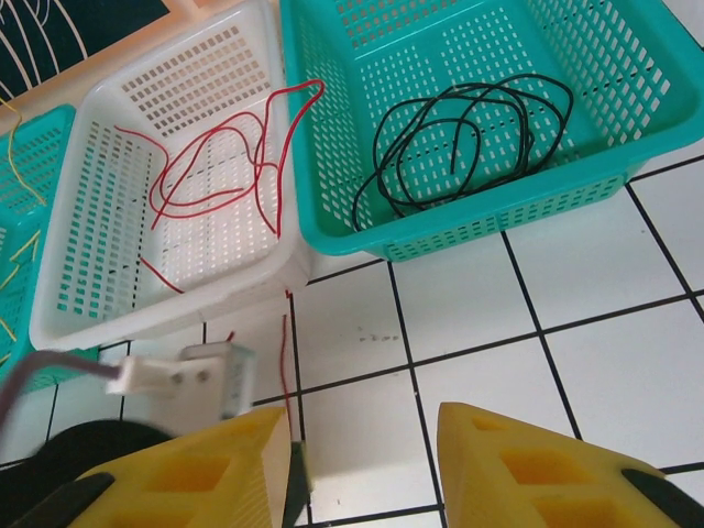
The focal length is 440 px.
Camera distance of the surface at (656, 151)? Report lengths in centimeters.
approx. 23.6 centimeters

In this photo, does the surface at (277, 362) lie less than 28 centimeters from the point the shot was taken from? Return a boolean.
false

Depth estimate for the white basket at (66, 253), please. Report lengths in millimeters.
approx. 419 millimeters

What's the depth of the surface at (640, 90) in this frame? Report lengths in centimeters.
approx. 29.0 centimeters

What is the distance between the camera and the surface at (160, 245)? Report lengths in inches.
approx. 19.9 inches

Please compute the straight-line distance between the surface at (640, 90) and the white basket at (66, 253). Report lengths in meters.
approx. 0.501 meters

